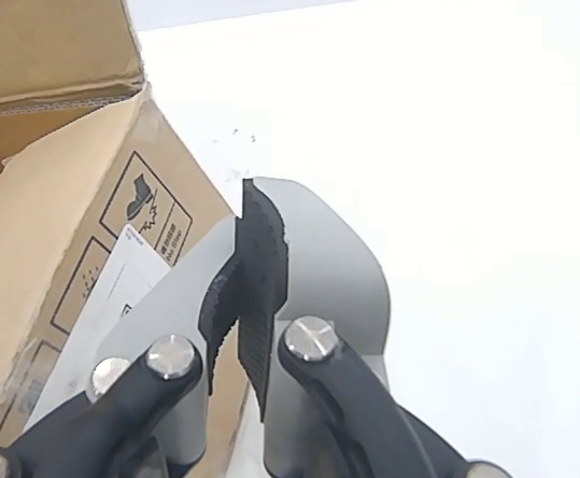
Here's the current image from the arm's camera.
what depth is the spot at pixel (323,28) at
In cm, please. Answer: Roughly 43.9 centimetres from the viewpoint.
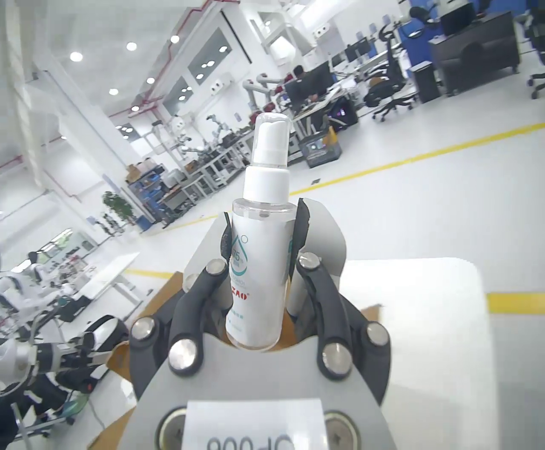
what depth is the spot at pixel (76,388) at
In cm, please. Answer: Roughly 156.8 centimetres from the viewpoint.
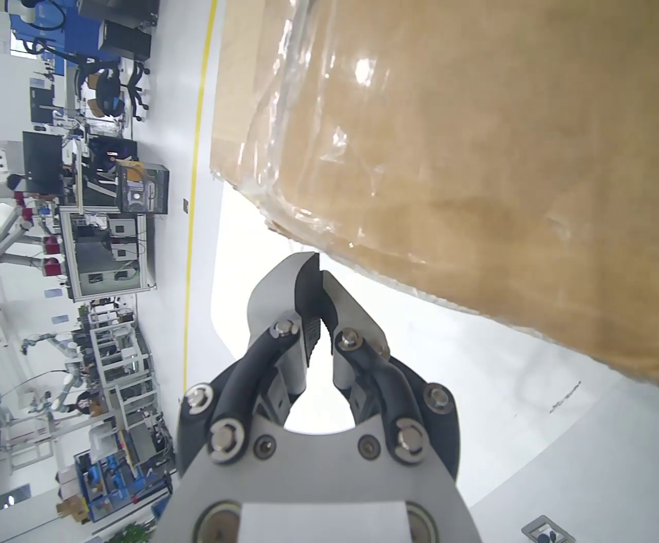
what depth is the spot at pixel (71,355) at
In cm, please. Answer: Roughly 376.4 centimetres from the viewpoint.
